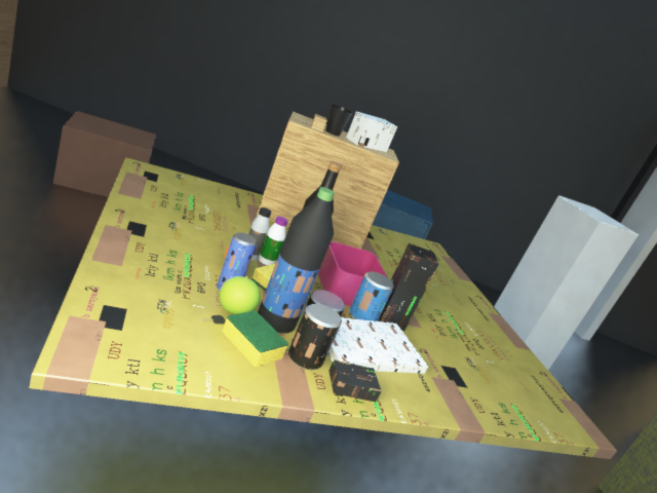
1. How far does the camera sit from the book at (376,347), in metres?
approx. 1.12 m
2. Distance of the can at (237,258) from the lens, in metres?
approx. 1.09 m
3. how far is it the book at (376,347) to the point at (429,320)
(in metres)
approx. 0.31 m
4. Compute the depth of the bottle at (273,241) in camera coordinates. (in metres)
approx. 1.30 m
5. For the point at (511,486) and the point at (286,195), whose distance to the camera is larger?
the point at (511,486)
